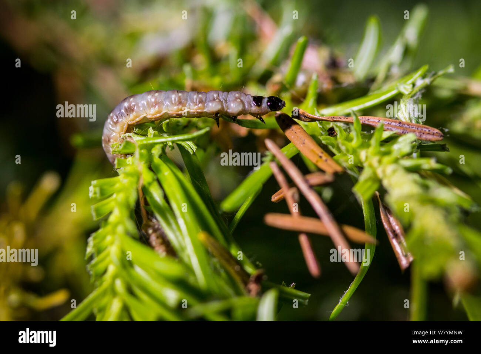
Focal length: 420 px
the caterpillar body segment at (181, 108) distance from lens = 4.1cm
